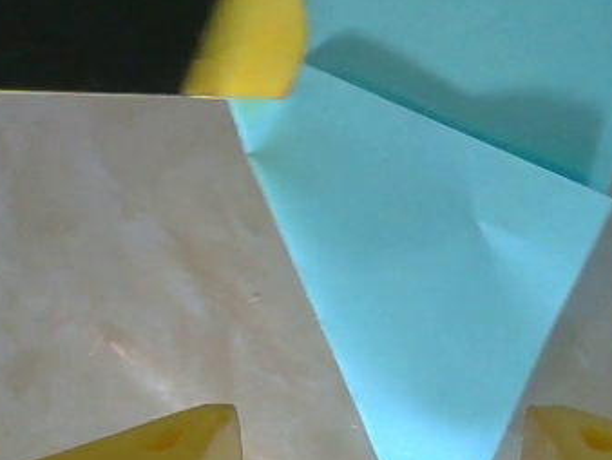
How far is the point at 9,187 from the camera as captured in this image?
21.7cm

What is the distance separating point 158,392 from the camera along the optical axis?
19.8cm

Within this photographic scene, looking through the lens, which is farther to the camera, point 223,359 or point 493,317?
point 223,359

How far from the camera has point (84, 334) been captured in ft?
0.676

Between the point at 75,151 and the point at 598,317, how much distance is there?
15.0cm

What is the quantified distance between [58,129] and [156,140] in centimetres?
3.2

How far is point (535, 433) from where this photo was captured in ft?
0.286

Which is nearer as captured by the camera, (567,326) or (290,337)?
(567,326)

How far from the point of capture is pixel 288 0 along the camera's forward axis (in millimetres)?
126

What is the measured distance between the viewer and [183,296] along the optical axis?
0.651 ft

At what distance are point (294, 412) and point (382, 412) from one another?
0.027 metres

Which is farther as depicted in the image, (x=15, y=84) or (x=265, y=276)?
(x=265, y=276)

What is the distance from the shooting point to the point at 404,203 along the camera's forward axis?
15.8 cm

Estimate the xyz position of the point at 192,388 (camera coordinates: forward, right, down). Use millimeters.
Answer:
(196, -29, 41)

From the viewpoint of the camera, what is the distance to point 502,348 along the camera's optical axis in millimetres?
161

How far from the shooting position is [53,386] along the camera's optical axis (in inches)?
8.17

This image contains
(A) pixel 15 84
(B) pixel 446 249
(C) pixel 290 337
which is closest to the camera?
(A) pixel 15 84

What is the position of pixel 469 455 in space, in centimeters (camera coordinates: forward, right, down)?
(16.7, 3.8, 5.2)

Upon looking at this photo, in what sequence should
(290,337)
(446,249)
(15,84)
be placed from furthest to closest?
(290,337)
(446,249)
(15,84)

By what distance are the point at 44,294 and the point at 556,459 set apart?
0.167 m

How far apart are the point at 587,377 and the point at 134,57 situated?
12.6cm

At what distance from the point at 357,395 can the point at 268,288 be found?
0.038 m

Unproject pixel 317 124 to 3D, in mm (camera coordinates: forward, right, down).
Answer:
(156, 3, -23)
